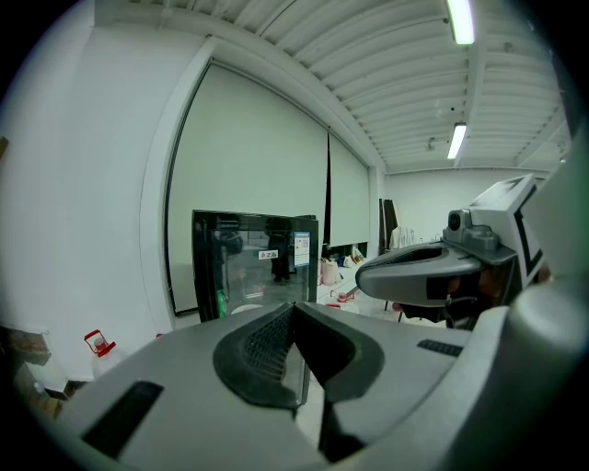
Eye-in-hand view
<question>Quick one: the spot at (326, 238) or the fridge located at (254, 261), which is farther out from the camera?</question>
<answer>the spot at (326, 238)</answer>
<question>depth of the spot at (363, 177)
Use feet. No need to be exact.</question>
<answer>10 ft</answer>
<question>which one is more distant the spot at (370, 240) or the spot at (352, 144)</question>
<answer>the spot at (370, 240)</answer>
